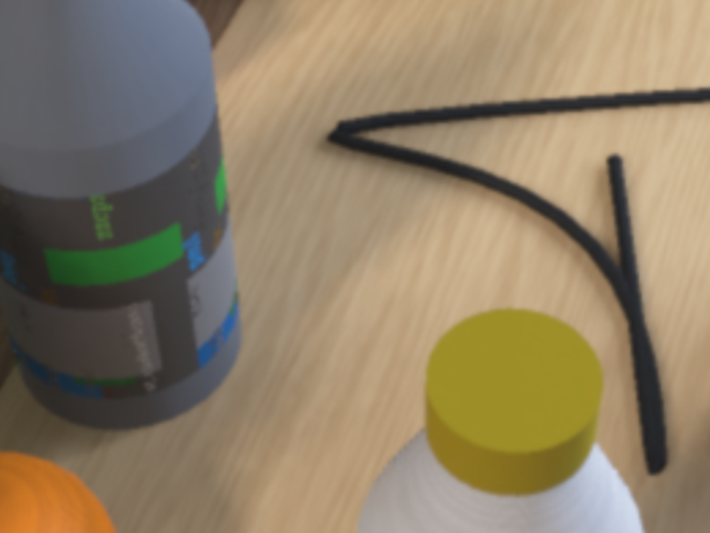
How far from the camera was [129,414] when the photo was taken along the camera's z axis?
462 millimetres

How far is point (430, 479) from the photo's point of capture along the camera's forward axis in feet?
0.934

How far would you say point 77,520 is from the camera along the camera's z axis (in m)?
0.394

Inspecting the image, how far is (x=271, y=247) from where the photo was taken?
511mm

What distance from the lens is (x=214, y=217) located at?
0.431 m

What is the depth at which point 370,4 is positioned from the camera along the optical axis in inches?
23.12

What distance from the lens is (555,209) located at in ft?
1.680
